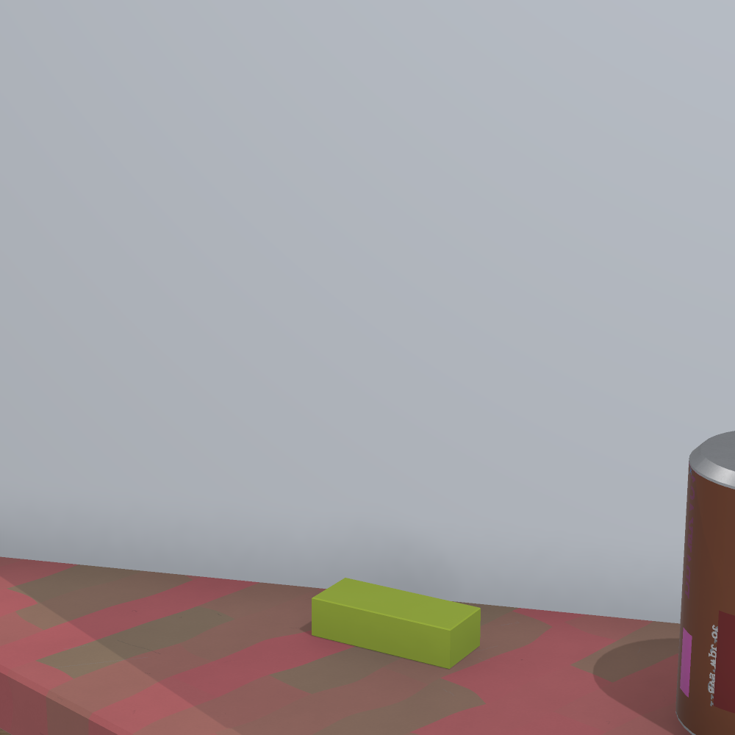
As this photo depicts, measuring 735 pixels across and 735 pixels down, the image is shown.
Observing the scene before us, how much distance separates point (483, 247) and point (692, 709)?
0.706 feet

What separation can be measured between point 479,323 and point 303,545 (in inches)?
5.36

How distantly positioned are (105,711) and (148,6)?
11.85 inches

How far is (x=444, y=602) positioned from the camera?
2.426ft

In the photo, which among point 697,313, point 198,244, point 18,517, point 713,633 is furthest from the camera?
point 18,517

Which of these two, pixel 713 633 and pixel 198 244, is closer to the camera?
pixel 713 633

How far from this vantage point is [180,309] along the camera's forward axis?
0.785 meters

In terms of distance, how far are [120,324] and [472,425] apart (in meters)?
0.168

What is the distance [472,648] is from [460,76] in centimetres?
24.1

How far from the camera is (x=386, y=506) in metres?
0.784

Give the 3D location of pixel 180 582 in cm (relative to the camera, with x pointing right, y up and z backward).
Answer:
(-8.7, -10.0, -80.8)

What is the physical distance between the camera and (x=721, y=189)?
71.3cm

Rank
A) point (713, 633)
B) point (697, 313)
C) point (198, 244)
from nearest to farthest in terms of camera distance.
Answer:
point (713, 633) < point (697, 313) < point (198, 244)

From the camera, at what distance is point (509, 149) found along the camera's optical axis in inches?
28.75

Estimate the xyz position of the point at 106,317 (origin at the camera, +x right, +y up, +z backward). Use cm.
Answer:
(-12.0, 2.3, -79.5)

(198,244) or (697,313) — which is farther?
(198,244)

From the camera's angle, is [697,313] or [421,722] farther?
[697,313]

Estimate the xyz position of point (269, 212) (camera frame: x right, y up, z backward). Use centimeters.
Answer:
(-4.3, 6.8, -76.3)

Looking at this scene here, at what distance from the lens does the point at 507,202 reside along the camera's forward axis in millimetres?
736

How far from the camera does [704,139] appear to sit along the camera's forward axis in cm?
71.0

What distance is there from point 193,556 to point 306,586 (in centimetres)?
5.6

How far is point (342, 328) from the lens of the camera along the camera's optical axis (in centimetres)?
76.8

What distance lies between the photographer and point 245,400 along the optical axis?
2.585ft
